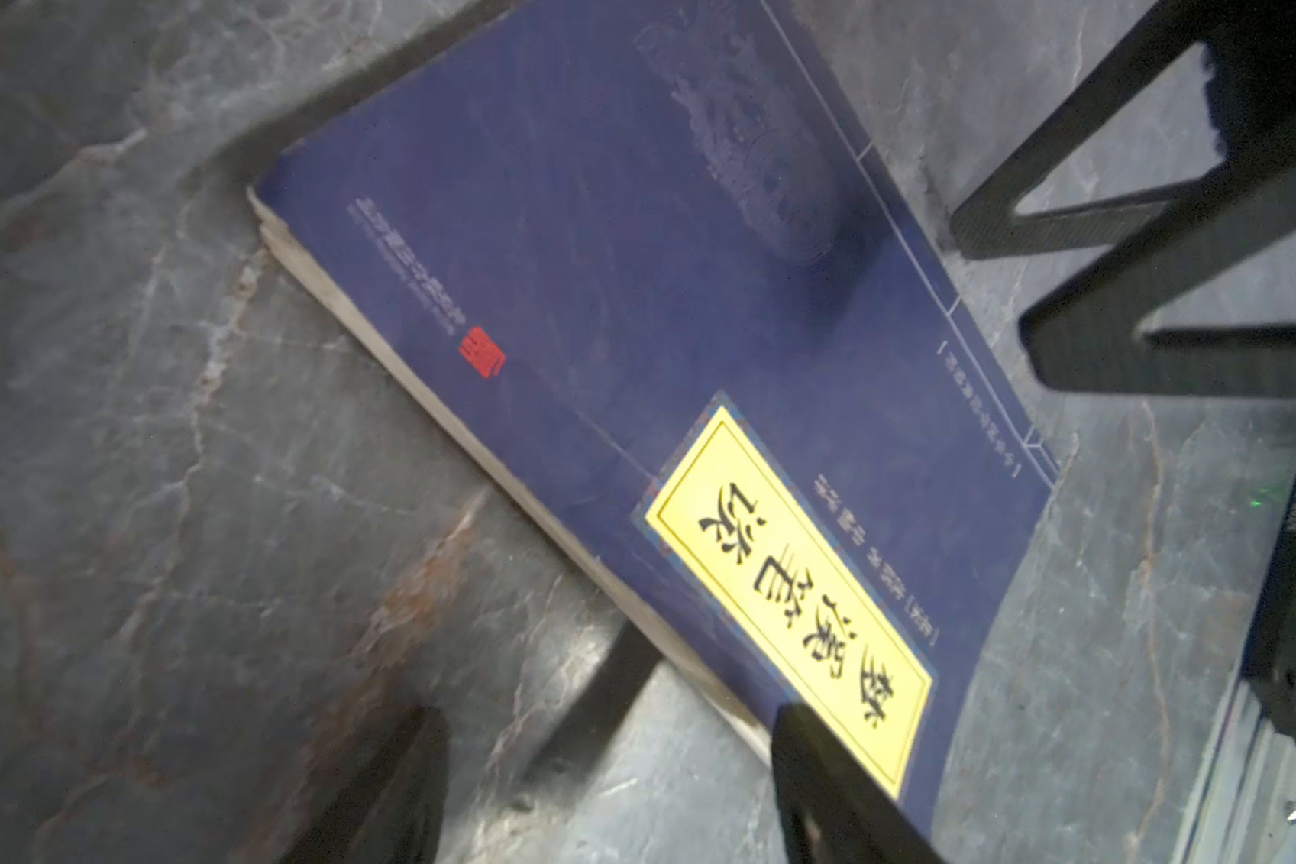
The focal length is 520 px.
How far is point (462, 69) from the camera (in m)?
0.091
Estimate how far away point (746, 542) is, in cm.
11.0
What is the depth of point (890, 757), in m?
0.124
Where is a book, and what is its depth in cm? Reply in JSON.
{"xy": [602, 226], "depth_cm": 10.2}
